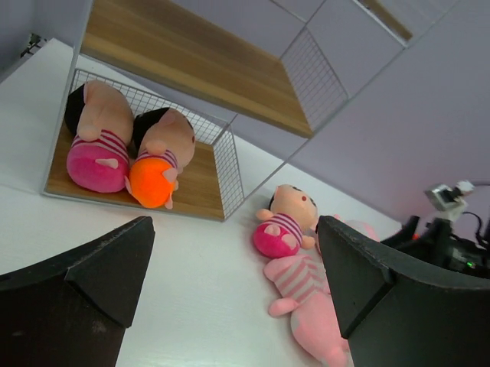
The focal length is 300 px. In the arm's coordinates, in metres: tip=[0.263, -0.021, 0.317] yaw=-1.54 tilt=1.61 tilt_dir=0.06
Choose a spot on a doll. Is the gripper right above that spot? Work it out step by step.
Doll: at (164, 137)
Going straight down, the gripper lands at: (95, 353)
Error right in the picture: about -0.011 m, ignoring height (the point only appears right of the landing spot because of the viewpoint)
Error up in the picture: about 0.271 m
Picture right, in the arm's axes = (cos(yaw), sin(yaw)) = (cos(-1.54), sin(-1.54)) = (0.031, -1.000)
Picture up, in the arm's axes = (-sin(yaw), cos(yaw)) = (1.000, 0.031)
Move = error right * picture right + error up * picture up = -0.011 * (0.031, -1.000) + 0.271 * (1.000, 0.031) = (0.271, 0.019) m
Target = tip + move = (0.263, -0.021) + (0.271, 0.019) = (0.534, -0.002) m
Length of the move = sqrt(0.271^2 + 0.019^2) = 0.272 m
Lined up (within 0.02 m)? 0.272 >= 0.02, so no
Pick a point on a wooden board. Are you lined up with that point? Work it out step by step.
Wooden board: at (155, 40)
Going straight down, the gripper lands at: (95, 353)
Error right in the picture: about -0.071 m, ignoring height (the point only appears right of the landing spot because of the viewpoint)
Error up in the picture: about 0.256 m
Picture right, in the arm's axes = (cos(yaw), sin(yaw)) = (cos(-1.54), sin(-1.54)) = (0.031, -1.000)
Picture up, in the arm's axes = (-sin(yaw), cos(yaw)) = (1.000, 0.031)
Move = error right * picture right + error up * picture up = -0.071 * (0.031, -1.000) + 0.256 * (1.000, 0.031) = (0.254, 0.079) m
Target = tip + move = (0.263, -0.021) + (0.254, 0.079) = (0.517, 0.058) m
Length of the move = sqrt(0.254^2 + 0.079^2) = 0.266 m
Lined up (within 0.02 m)? 0.266 >= 0.02, so no
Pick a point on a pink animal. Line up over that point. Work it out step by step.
Pink animal: at (292, 214)
Going straight down, the gripper lands at: (95, 353)
Error right in the picture: about 0.268 m
Error up in the picture: about 0.263 m
Picture right, in the arm's axes = (cos(yaw), sin(yaw)) = (cos(-1.54), sin(-1.54)) = (0.031, -1.000)
Picture up, in the arm's axes = (-sin(yaw), cos(yaw)) = (1.000, 0.031)
Move = error right * picture right + error up * picture up = 0.268 * (0.031, -1.000) + 0.263 * (1.000, 0.031) = (0.271, -0.260) m
Target = tip + move = (0.263, -0.021) + (0.271, -0.260) = (0.534, -0.281) m
Length of the move = sqrt(0.271^2 + (-0.260)^2) = 0.376 m
Lined up before moving (within 0.02 m)? 0.376 >= 0.02, so no
